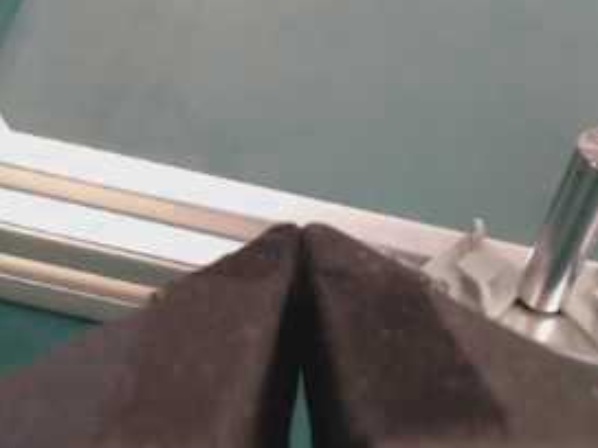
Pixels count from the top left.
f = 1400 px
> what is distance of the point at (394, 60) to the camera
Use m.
Maybe 0.417 m.
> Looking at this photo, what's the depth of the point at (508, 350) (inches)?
Its depth is about 3.9 in.
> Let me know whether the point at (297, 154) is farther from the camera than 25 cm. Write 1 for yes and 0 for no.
1
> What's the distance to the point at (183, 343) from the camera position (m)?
The camera is 0.101 m from the point at (183, 343).
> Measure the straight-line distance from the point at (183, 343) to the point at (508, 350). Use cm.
The distance is about 2.3 cm.
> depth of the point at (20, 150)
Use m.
I'd estimate 0.341 m.
